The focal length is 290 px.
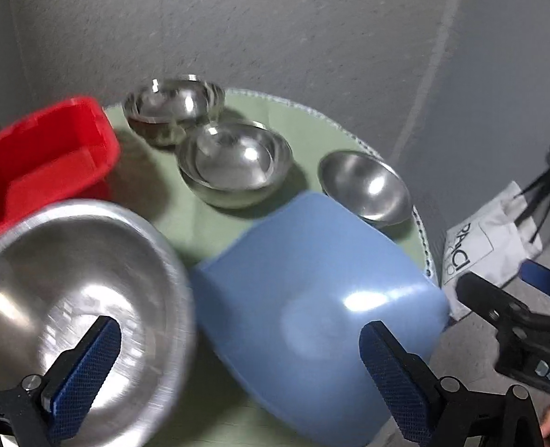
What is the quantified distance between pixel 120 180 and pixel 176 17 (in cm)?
83.3

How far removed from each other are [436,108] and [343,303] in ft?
4.38

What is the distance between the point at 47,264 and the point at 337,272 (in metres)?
0.28

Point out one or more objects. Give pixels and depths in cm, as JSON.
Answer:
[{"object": "blue squarish bowl", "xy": [323, 324], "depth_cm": 25.6}, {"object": "white tote bag", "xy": [489, 240], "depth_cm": 68.7}, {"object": "red tub", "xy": [28, 170], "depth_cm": 33.9}, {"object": "large steel bowl", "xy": [69, 320], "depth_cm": 21.1}, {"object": "green cloth", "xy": [219, 234], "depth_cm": 31.3}]

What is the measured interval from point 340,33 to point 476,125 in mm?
659

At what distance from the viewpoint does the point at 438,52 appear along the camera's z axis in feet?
3.14

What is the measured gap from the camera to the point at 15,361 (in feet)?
0.53

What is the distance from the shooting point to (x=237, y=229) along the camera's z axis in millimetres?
321

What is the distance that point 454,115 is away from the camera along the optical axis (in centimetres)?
106.8

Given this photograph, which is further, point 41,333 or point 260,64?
point 260,64

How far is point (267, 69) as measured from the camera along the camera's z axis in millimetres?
1011

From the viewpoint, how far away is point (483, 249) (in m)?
0.71

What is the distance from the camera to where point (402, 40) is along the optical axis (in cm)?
92.9

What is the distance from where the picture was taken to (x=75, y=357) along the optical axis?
0.07m

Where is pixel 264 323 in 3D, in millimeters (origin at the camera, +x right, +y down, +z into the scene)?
(-8, 88, 244)

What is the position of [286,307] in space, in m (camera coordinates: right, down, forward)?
(0.012, 0.077, 0.258)

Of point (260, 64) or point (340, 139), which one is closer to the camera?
point (340, 139)
